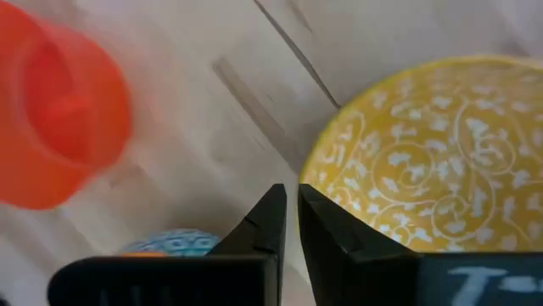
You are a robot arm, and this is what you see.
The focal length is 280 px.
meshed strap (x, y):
no meshed strap in view
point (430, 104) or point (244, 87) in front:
point (430, 104)
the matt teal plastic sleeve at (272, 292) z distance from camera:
not in the image
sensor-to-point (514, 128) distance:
131 mm
